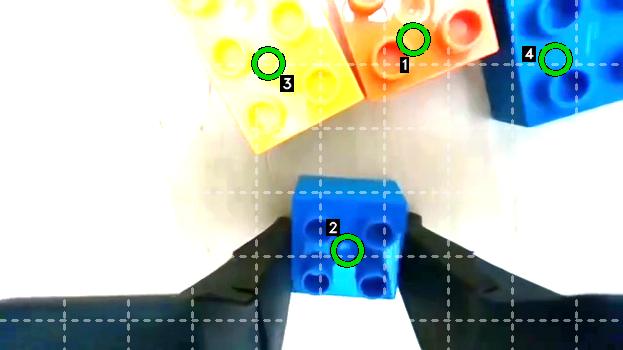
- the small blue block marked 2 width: 1.2 inches
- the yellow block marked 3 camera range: 2.7 inches
